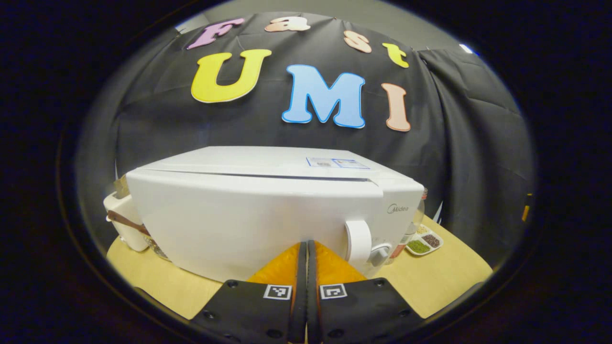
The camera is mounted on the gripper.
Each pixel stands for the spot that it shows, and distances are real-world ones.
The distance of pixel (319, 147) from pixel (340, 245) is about 51 centimetres.
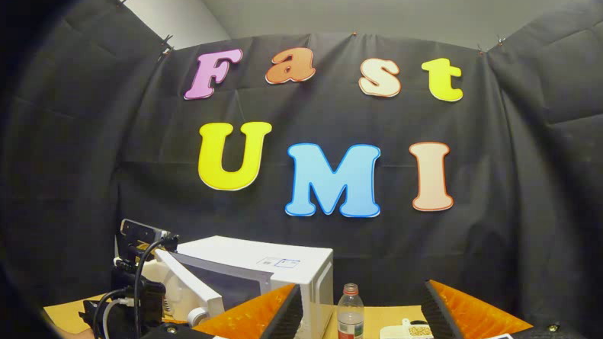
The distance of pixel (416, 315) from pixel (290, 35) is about 154 centimetres.
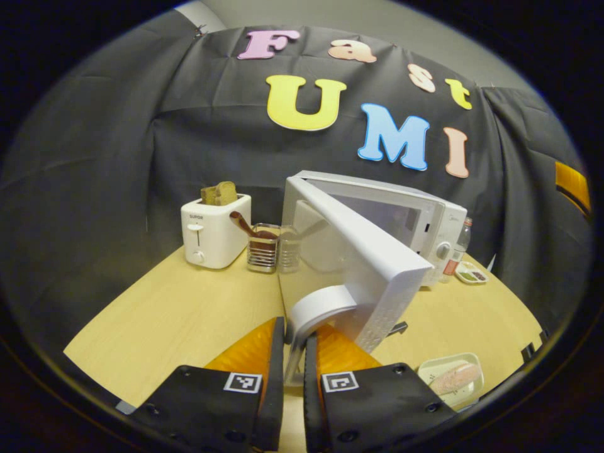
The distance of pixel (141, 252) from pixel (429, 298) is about 108 centimetres.
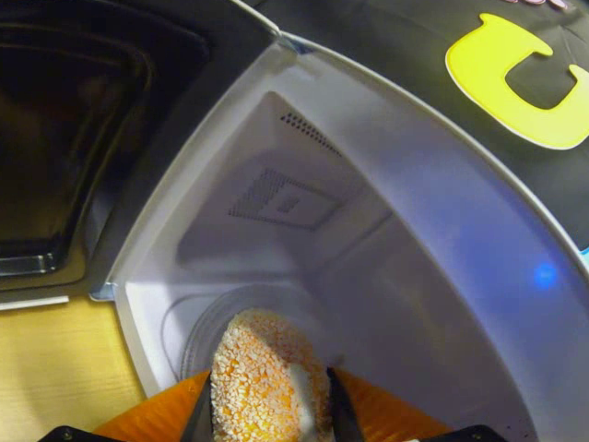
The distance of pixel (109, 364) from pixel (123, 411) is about 4 centimetres.
